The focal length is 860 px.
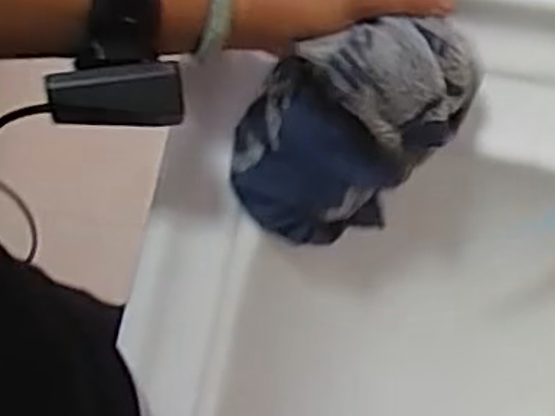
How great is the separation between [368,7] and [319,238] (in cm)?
17.7

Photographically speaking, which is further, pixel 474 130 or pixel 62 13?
pixel 474 130

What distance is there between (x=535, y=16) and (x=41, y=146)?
918 millimetres

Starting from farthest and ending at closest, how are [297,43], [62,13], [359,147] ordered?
[359,147]
[297,43]
[62,13]

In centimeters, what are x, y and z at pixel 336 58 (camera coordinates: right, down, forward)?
(3.3, -8.4, 47.6)

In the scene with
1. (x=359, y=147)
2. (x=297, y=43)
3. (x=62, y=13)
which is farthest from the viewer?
(x=359, y=147)

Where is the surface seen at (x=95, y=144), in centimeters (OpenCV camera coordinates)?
(-27.1, -9.7, 131.4)

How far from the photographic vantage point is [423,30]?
0.469m

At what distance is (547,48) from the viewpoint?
0.561 metres

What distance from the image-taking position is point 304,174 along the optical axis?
0.548 metres

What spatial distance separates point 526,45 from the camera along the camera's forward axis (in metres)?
0.562

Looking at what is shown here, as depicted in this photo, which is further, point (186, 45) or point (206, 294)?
point (206, 294)

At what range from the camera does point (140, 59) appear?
467mm

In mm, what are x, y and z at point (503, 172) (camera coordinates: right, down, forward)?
(154, -24, 574)

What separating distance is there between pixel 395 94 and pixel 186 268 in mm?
175

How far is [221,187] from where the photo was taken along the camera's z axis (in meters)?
0.570

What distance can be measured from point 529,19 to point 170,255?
280 millimetres

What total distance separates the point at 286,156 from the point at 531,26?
18.6 centimetres

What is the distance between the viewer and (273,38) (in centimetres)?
49.7

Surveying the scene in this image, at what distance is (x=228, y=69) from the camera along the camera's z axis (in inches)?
23.03

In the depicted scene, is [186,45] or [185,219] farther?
[185,219]

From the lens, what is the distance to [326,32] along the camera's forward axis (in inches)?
18.91

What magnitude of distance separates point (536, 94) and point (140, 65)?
0.897 feet
